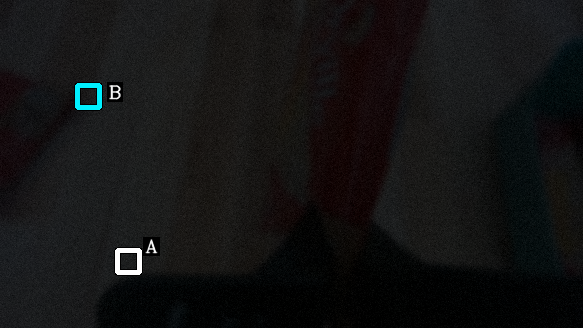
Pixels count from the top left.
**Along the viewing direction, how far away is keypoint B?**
24.6cm

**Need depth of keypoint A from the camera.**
20.5cm

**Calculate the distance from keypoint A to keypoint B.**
14.3cm

